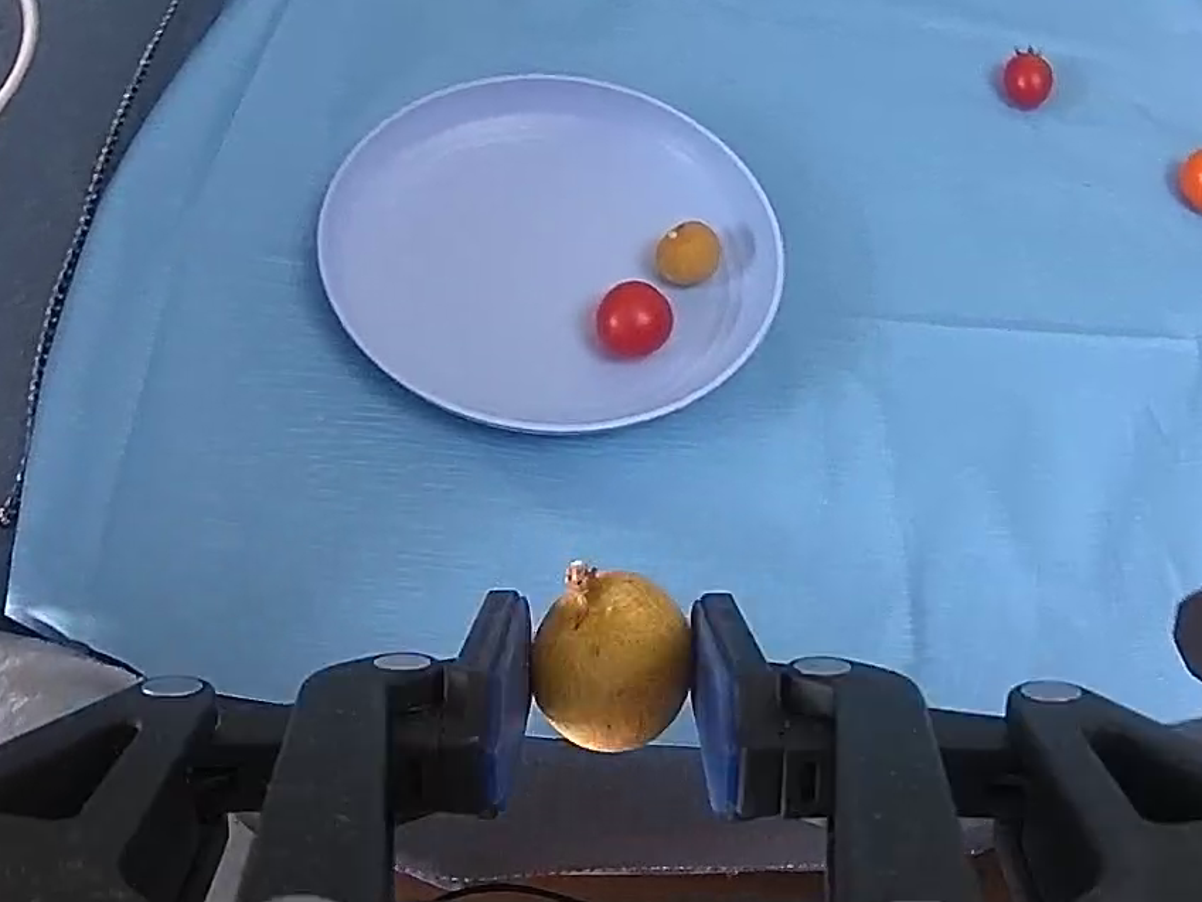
Prompt: Moving straight at a fixed speed, which of the small tan fruit at x=610, y=666 or the red tomato at x=633, y=315 would take the camera fewer seconds to touch?
Response: the small tan fruit

Prompt: Which of the small tan fruit at x=610, y=666 or the red tomato at x=633, y=315 would a ball rolled straight from the camera at constant speed hit first, if aimed at each in turn?
Response: the small tan fruit

Prompt: Rotating the picture 90 degrees counterclockwise, which would sit farther right, the small tan fruit at x=610, y=666 or the red tomato at x=633, y=315?
Response: the small tan fruit

